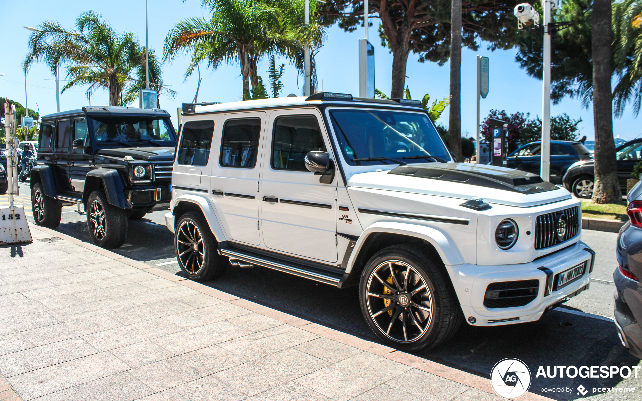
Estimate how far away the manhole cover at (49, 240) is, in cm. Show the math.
Endpoints: (39, 241), (61, 238)
Actual size ~ 38.1 cm
Size in pixels = sqrt((61 - 39)**2 + (241 - 238)**2) = 22 px
Focal length ~ 500 px
Distance = focal length * actual size / size in pixels = 500 * 38.1 / 22 = 865.9 cm
